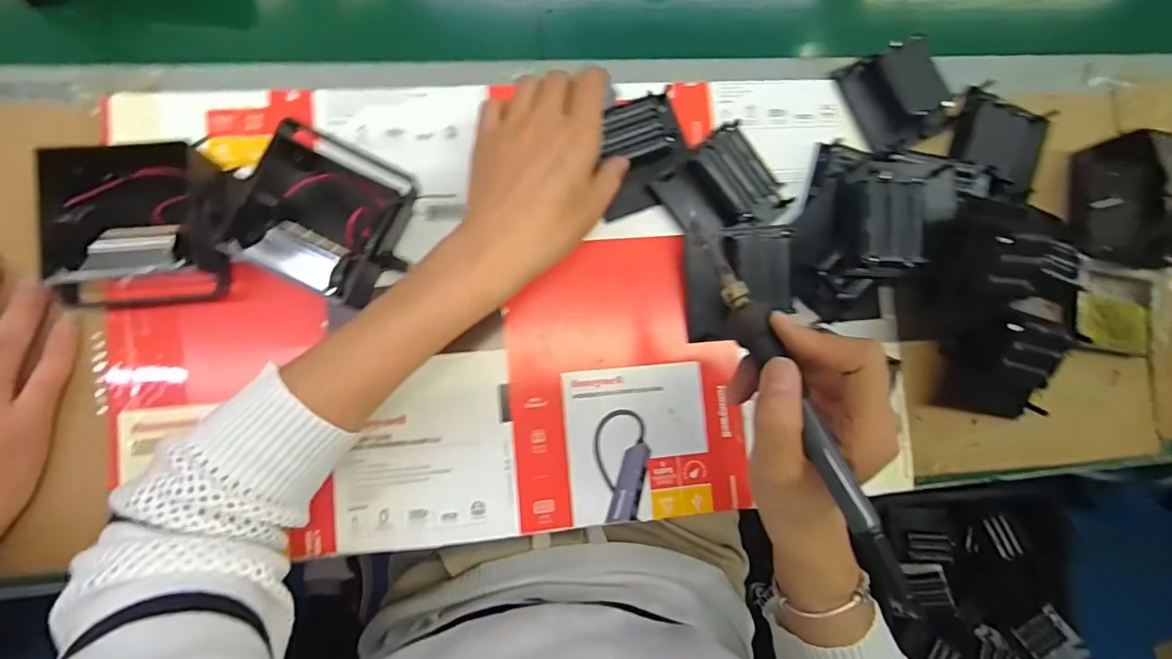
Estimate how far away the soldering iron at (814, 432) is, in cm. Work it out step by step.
Edges: (701, 227), (910, 617)
True span across the line of sight ≈ 21.4 cm
Span in pixels = √((910 - 701)² + (617 - 227)²) = 442 px
Focal length ≈ 530 px
Depth = focal length × true span / span in pixels = 530 × 21.4 / 442 = 25.7 cm
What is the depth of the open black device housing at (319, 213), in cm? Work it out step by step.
Edges: (234, 191), (407, 265)
True span across the line of sight ≈ 12.3 cm
Span in pixels = √((407 - 234)² + (265 - 191)²) = 188 px
Depth = focal length × true span / span in pixels = 530 × 12.3 / 188 = 34.7 cm
